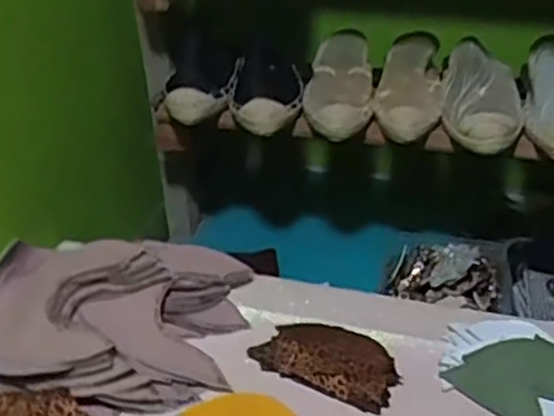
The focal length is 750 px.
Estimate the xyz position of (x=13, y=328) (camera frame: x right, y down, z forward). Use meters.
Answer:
(-0.261, 0.120, 0.731)

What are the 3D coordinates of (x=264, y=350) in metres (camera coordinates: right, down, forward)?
(-0.012, 0.141, 0.731)

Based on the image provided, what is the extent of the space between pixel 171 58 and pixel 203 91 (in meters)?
0.110

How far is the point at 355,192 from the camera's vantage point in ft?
4.287

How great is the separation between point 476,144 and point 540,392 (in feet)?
0.881

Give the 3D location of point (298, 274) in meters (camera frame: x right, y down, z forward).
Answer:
(0.032, 0.099, 1.108)

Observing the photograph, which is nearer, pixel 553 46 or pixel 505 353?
pixel 505 353

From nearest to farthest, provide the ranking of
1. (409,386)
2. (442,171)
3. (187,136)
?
(409,386)
(187,136)
(442,171)

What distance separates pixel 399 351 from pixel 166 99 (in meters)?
0.391

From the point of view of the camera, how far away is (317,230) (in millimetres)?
1097

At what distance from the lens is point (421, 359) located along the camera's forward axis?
731mm

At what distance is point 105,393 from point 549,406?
1.324 ft

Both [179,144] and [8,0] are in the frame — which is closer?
[8,0]

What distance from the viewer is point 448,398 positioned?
0.697 m

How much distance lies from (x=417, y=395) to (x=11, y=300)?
424mm

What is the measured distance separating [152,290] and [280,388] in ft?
0.537

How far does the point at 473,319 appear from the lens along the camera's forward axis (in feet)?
2.495

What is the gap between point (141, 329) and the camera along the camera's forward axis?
72.7 cm

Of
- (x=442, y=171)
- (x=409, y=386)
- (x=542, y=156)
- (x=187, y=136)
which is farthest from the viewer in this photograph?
(x=442, y=171)

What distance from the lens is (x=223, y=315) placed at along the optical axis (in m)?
0.771

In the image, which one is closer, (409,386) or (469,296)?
(409,386)

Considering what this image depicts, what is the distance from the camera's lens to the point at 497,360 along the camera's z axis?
0.705m

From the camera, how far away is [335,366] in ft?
2.328
